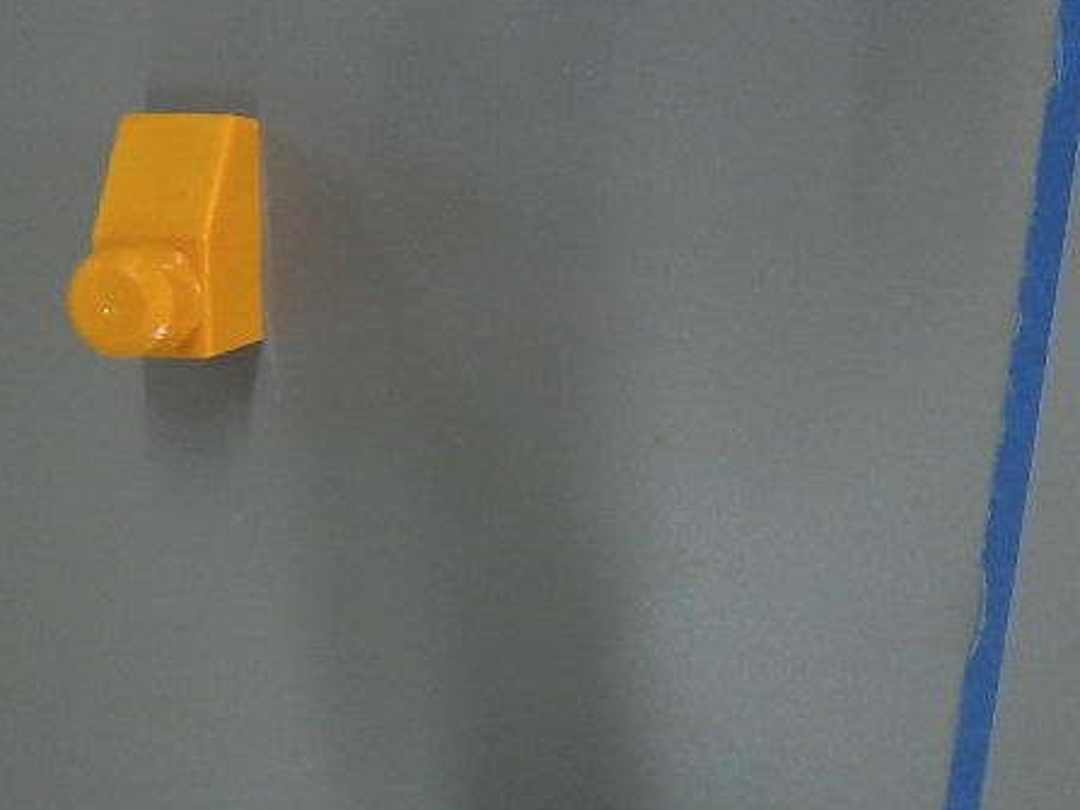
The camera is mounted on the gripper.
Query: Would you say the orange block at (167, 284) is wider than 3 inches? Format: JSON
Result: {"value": false}
